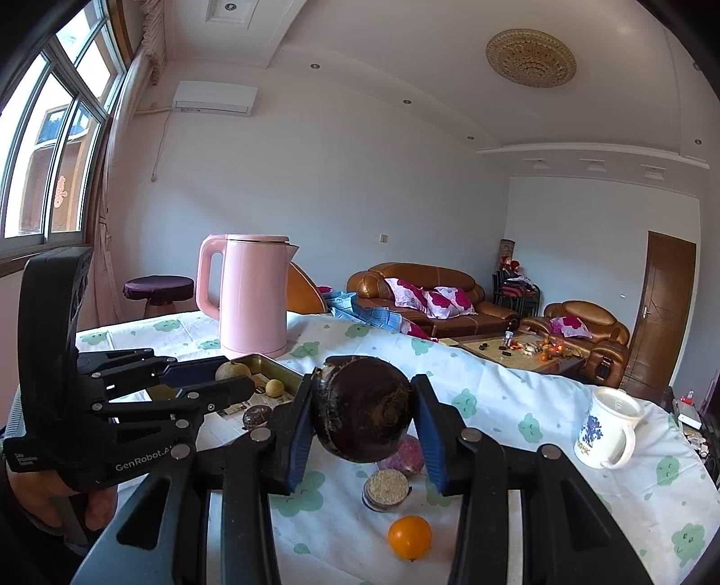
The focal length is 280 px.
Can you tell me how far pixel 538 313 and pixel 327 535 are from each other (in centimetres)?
451.5

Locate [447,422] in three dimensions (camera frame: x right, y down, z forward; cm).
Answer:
(2.6, 3.5, 7.9)

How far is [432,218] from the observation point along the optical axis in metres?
3.39

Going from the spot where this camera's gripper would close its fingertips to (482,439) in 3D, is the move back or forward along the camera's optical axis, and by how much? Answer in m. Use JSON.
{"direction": "back", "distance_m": 0.060}

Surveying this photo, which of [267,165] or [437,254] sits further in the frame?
[437,254]

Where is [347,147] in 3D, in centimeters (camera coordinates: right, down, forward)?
(-17.2, -173.9, 259.0)

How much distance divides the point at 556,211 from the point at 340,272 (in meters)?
3.56

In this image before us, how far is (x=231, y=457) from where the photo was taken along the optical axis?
61 millimetres

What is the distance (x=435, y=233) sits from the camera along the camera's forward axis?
3.46m

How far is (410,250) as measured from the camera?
3.32 meters

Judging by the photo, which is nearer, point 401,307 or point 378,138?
point 401,307

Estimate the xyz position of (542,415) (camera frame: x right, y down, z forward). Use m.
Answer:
(0.292, 0.173, 0.359)

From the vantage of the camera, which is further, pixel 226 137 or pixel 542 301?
pixel 542 301

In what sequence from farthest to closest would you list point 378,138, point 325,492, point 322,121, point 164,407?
point 378,138, point 322,121, point 325,492, point 164,407

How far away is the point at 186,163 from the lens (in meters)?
1.85

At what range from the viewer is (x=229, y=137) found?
1976 mm

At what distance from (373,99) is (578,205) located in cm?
334.9

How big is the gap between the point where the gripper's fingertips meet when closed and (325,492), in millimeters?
171

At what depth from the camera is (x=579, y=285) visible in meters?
3.15

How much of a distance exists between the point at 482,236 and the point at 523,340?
2.46 m

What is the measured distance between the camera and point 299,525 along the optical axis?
17.8cm

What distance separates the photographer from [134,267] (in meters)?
1.82

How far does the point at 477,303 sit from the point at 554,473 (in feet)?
12.25

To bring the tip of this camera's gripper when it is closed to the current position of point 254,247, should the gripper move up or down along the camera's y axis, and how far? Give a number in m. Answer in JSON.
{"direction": "up", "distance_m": 0.143}

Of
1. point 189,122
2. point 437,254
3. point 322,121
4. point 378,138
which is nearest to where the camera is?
point 189,122

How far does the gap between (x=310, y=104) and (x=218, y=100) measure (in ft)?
3.17

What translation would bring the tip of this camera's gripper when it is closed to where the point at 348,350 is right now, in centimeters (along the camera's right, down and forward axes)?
(-3.0, 4.2, 39.9)
